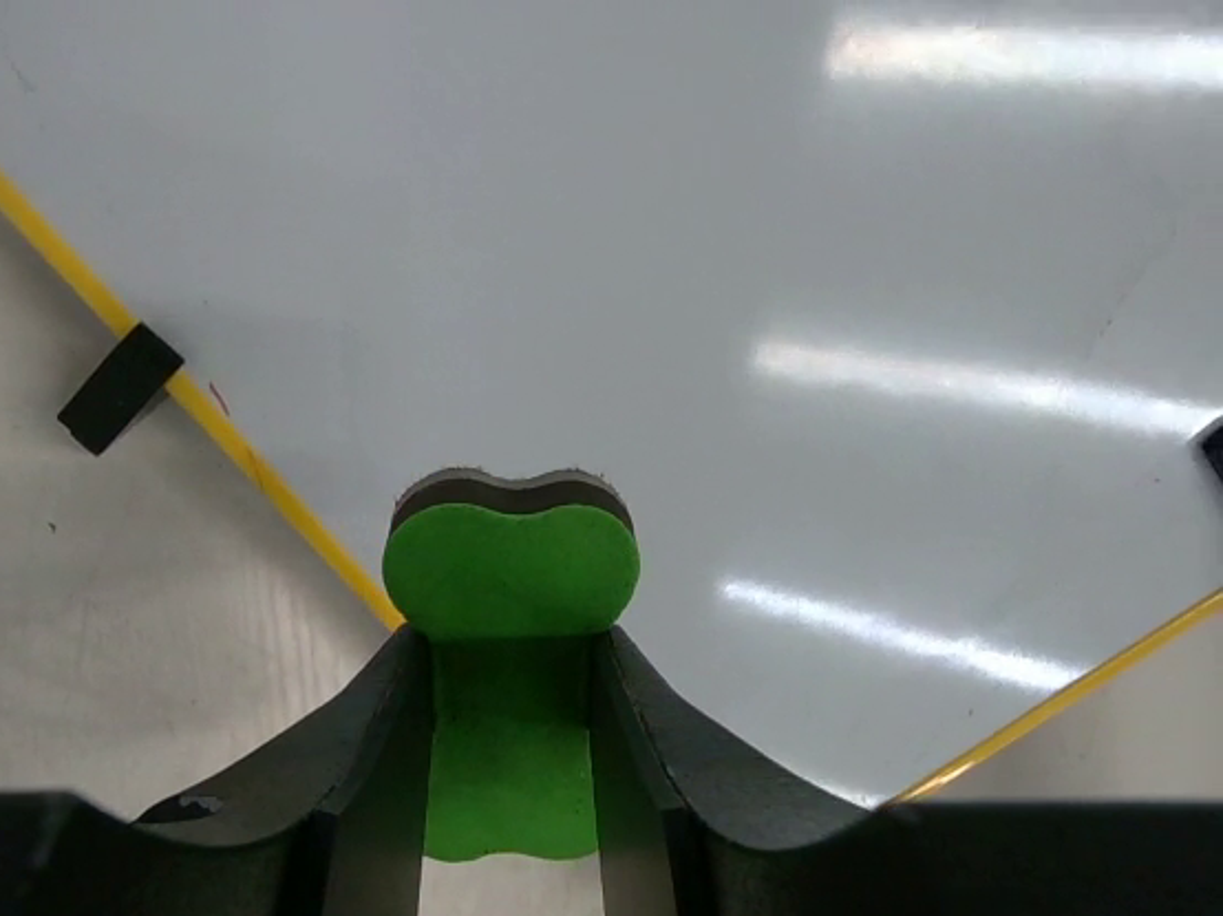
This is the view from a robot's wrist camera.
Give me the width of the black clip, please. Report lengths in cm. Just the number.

1.6

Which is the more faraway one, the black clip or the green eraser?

black clip

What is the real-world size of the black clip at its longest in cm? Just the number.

3.3

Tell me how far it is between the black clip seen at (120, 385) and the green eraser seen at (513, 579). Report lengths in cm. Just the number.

13.4

